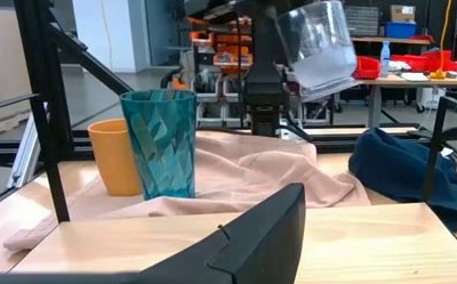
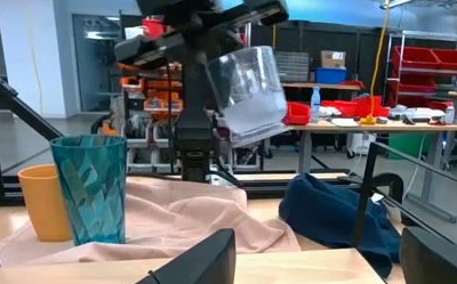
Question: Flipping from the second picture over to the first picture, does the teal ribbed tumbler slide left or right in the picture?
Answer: Right.

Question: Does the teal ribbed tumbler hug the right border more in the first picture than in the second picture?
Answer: Yes.

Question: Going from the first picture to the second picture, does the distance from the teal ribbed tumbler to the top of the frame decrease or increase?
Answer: Increase.

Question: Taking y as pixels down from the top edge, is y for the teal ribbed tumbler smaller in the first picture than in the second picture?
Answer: Yes.

